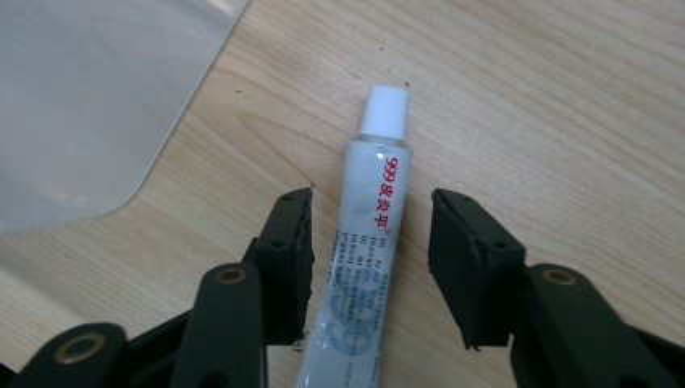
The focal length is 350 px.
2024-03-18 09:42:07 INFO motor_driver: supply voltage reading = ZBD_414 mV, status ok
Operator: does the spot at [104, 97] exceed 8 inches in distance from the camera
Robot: no
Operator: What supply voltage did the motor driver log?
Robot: ZBD_414 mV
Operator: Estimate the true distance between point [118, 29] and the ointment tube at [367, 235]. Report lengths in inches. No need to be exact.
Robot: 5 inches
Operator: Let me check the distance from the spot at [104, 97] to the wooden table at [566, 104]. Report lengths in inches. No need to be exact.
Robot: 7 inches
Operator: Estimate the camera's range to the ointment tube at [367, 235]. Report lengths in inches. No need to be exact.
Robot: 4 inches
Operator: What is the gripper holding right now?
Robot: Nothing, its fingers are open
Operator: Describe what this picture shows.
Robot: A white tube with red and dark printing lies on a light wood-grain surface between two black gripper fingers, with part of a translucent plastic item at the upper left.
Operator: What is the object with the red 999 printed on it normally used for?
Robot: Holding and dispensing skin ointment
